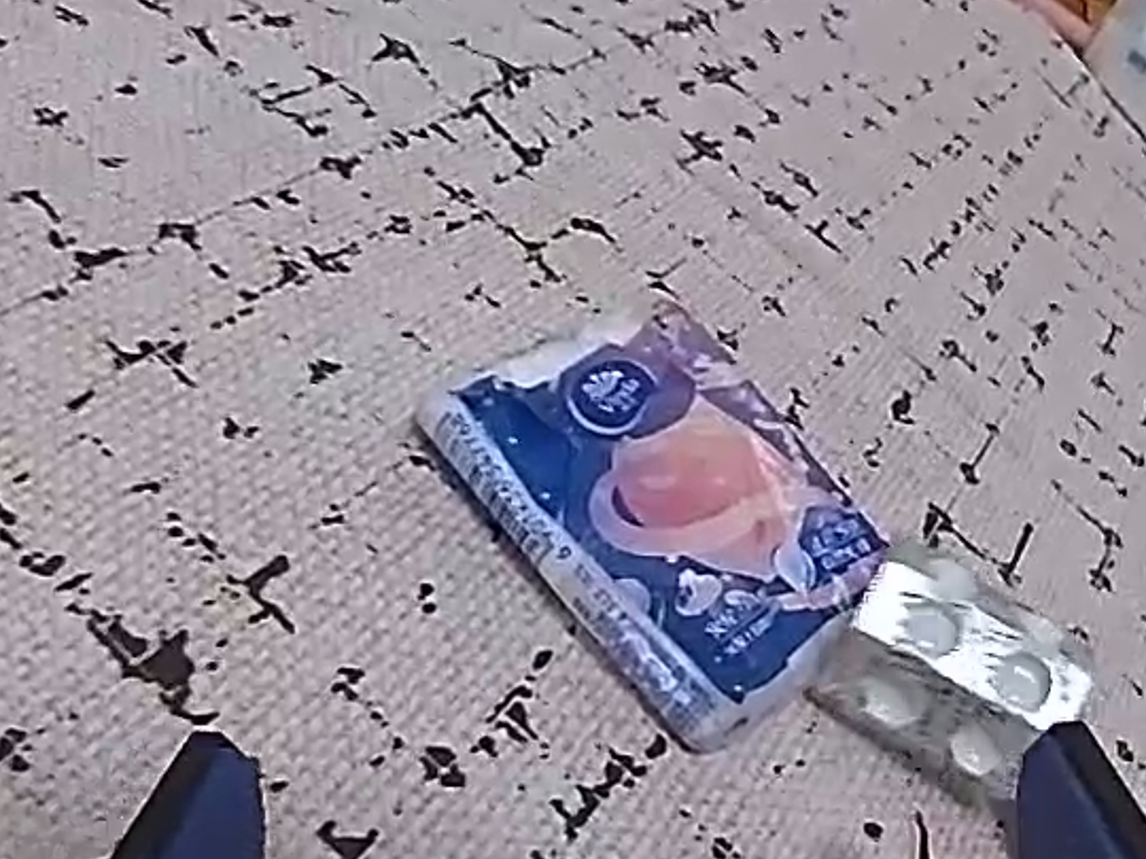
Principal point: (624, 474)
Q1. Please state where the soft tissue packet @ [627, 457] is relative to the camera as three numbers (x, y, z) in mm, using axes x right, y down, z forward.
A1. -1, 7, 212

